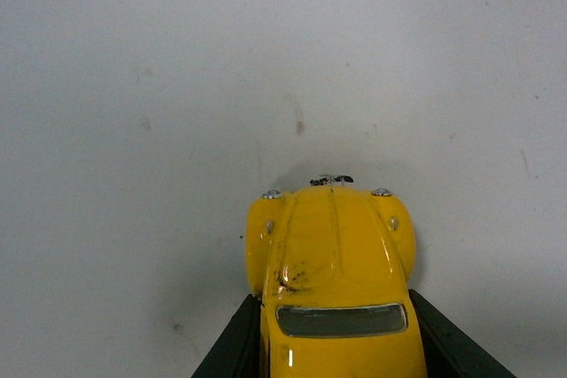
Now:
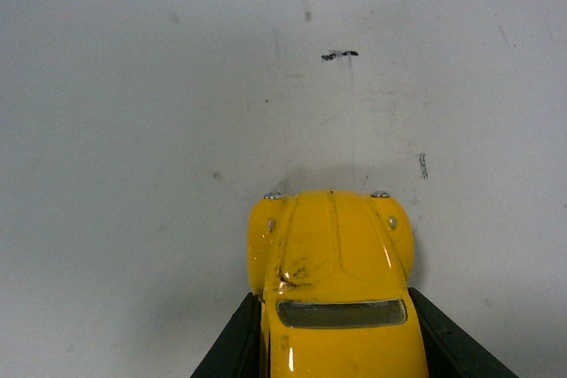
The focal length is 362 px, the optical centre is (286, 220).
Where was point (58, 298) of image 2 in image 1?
out of view
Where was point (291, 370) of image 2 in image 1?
moved
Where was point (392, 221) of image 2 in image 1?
moved
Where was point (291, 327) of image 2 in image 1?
moved
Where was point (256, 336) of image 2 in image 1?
on the gripper
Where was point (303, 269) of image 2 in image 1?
moved
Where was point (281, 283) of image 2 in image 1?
moved
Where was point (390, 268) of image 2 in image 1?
moved
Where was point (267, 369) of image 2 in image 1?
on the gripper
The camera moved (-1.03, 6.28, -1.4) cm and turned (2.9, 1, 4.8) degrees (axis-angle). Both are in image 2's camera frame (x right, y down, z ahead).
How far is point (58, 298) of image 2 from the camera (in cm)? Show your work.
Same point in image 1: out of view, so can't triangulate
Estimated depth ≈ 10.7 cm
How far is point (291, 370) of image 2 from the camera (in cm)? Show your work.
Same point in image 1: it moved, so can't triangulate
Estimated depth ≈ 7.4 cm
